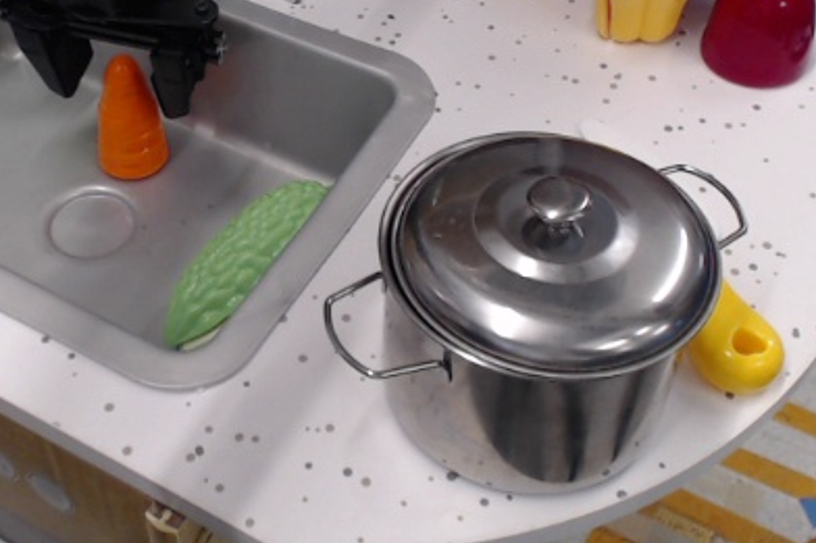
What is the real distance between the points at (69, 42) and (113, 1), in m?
0.066
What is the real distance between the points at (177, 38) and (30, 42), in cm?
6.9
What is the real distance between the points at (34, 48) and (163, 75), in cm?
6.0
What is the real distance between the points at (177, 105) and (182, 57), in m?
0.033
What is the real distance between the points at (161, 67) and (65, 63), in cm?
6.1
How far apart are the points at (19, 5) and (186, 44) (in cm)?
7.6
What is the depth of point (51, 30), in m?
0.537
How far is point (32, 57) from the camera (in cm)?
54.9
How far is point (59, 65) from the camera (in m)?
0.556
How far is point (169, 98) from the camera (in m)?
0.541
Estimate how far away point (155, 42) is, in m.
0.522
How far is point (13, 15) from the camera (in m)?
0.533
